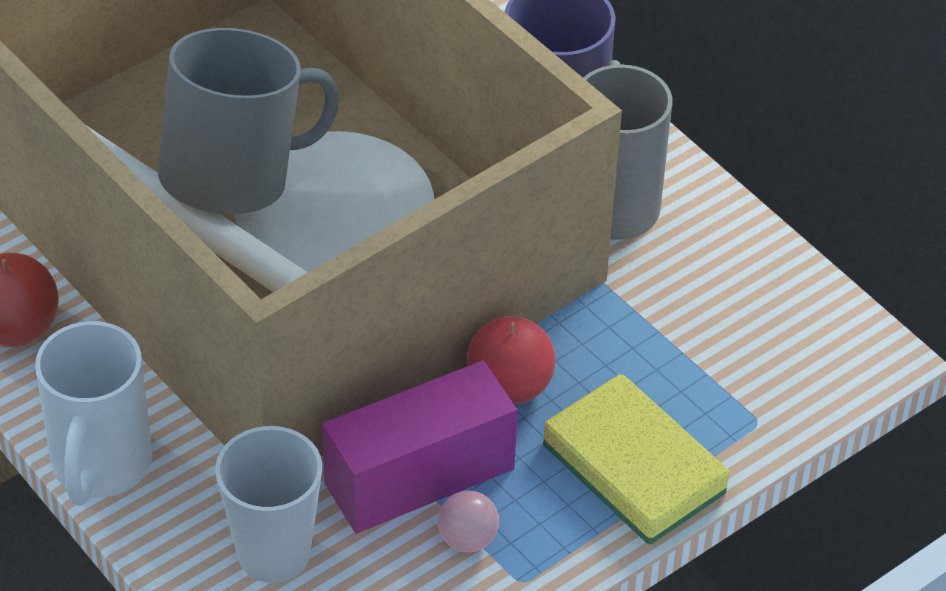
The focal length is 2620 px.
Of the spot at (856,86) and the block at (419,446), which sits deeper in the scene?
Answer:
The spot at (856,86)
Depth to the mug at (99,427), please.
Answer:
1.68 m
What distance separates the plate at (338,197) from the camera?
Answer:
1.91 m
what is distance between the block at (419,446) and the mug at (99,427)
Answer:
0.20 m
